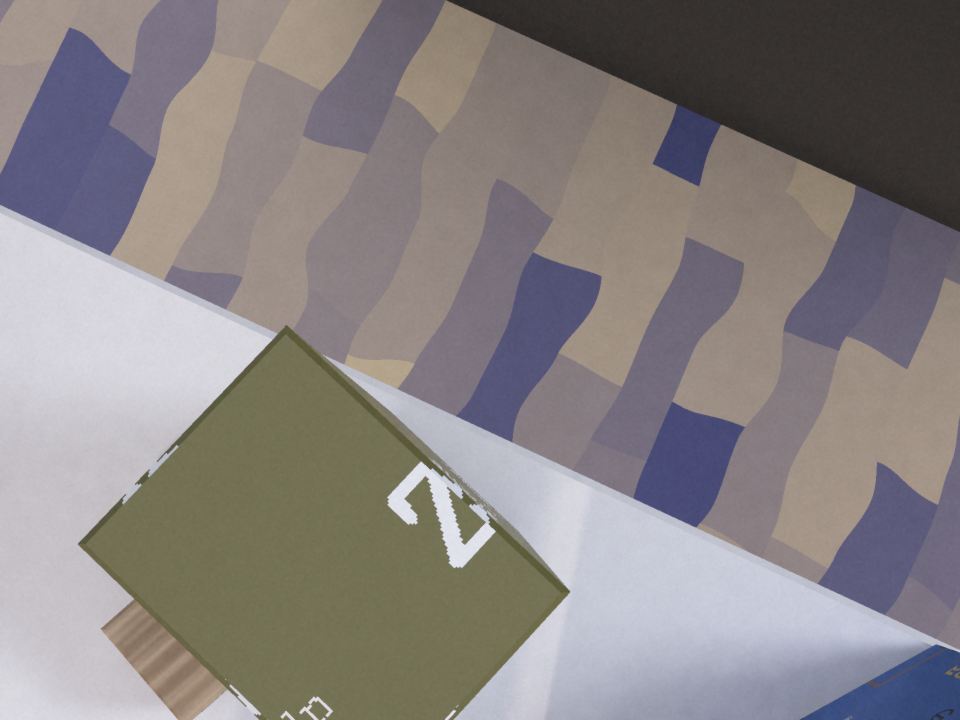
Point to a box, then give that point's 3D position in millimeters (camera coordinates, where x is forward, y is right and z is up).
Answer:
(323, 553), at (146, -17, -21)

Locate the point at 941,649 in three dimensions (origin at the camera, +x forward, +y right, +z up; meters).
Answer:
(0.323, 0.112, -0.071)

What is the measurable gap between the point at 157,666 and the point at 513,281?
812 mm

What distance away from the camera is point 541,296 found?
3.589 ft

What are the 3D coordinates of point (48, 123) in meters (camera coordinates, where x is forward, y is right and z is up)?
(1.107, -0.360, 0.197)

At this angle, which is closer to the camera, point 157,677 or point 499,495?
point 157,677

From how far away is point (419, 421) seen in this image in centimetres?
33.5

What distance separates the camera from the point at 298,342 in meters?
0.15

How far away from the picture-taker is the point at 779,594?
0.33m

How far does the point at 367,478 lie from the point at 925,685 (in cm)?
20.3

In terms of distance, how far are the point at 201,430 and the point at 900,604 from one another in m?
1.01

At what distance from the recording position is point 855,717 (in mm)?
307

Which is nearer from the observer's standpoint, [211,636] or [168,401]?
[211,636]

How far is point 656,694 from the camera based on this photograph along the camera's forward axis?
1.080 ft

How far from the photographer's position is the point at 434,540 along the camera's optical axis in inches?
5.77

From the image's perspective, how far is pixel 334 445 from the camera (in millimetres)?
148

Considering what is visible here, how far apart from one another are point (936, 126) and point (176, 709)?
766 mm

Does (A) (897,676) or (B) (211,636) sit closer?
(B) (211,636)
